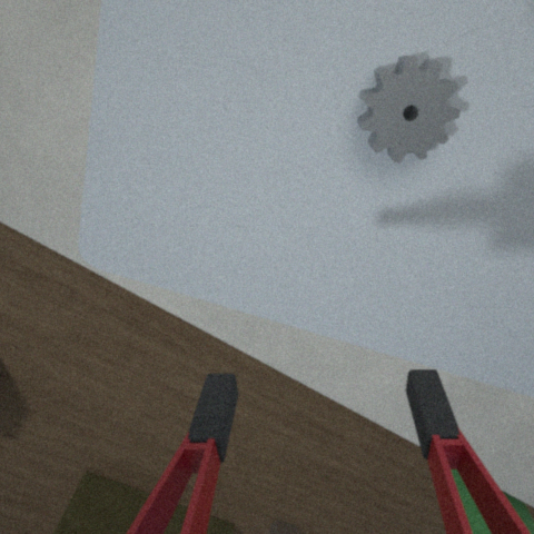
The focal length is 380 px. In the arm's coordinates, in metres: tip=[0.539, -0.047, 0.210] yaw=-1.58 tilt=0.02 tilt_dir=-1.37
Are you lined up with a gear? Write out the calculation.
Gear: pixel (418, 116)
Spot straight below the gripper: (313, 225)
Error right in the image ≈ 0.055 m
Error up in the image ≈ 0.068 m
Image right, in the arm's axes = (cos(yaw), sin(yaw)) = (cos(-1.58), sin(-1.58)) = (-0.009, -1.000)
Image up, in the arm's axes = (-sin(yaw), cos(yaw)) = (1.000, -0.009)
Move = error right * image right + error up * image up = 0.055 * (-0.009, -1.000) + 0.068 * (1.000, -0.009) = (0.068, -0.056) m
Goal = tip + move = (0.539, -0.047) + (0.068, -0.056) = (0.607, -0.103) m
Distance to move = sqrt(0.068^2 + (-0.056)^2) = 0.088 m
Lined up (within 0.02 m)? 0.088 >= 0.02, so no
